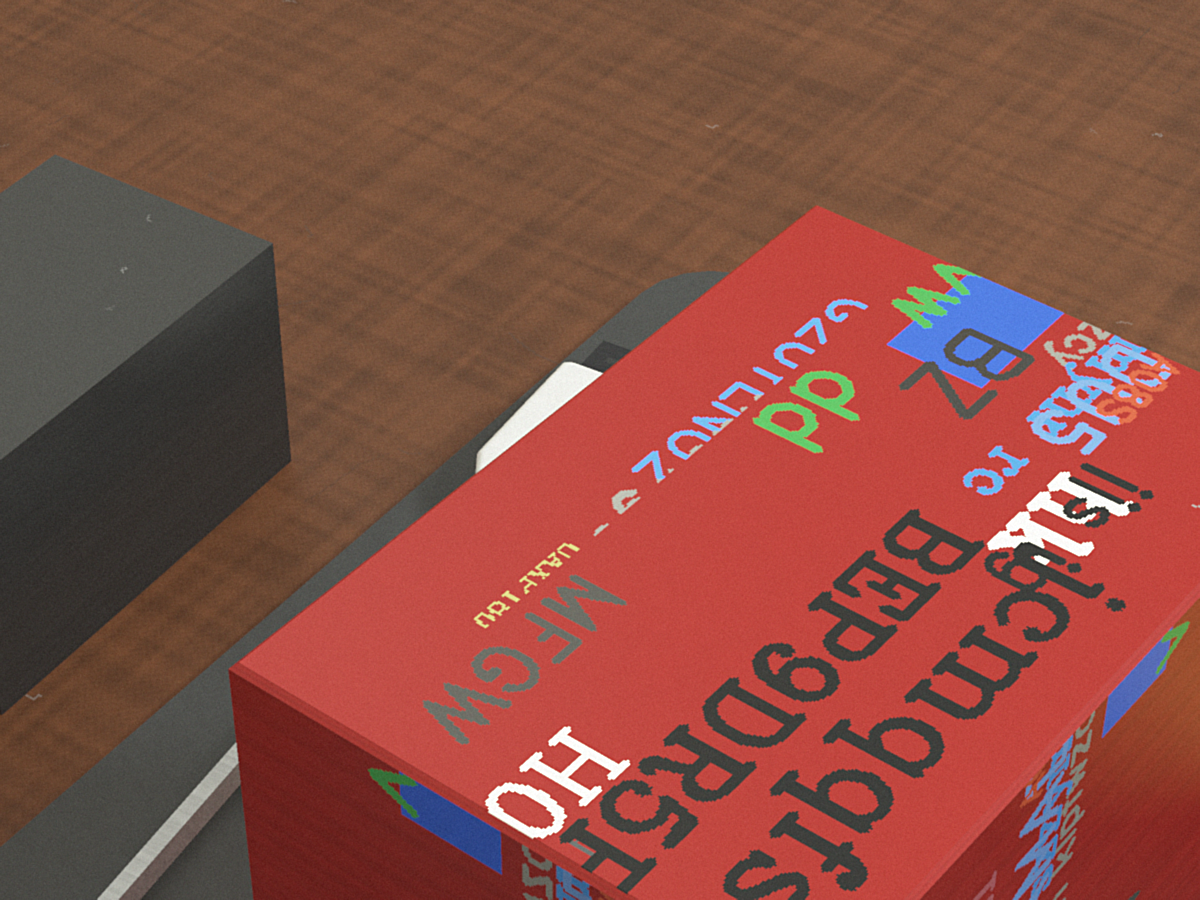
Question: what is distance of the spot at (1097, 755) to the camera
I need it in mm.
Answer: ~294 millimeters

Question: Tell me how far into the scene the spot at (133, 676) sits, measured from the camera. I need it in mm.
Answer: ~417 millimeters

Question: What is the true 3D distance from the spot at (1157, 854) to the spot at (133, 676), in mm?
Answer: ~158 millimeters

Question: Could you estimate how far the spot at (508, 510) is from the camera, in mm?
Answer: ~309 millimeters

